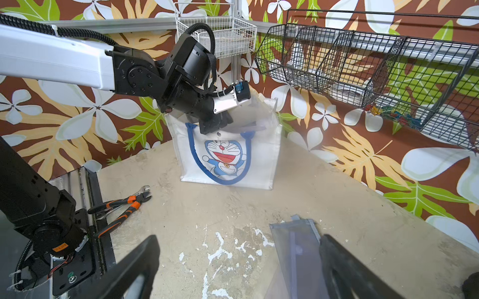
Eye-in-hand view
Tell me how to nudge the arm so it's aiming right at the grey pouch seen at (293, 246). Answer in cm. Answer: 13.7 right, then 31.0 down
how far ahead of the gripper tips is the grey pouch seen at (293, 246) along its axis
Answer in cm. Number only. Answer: 21.8
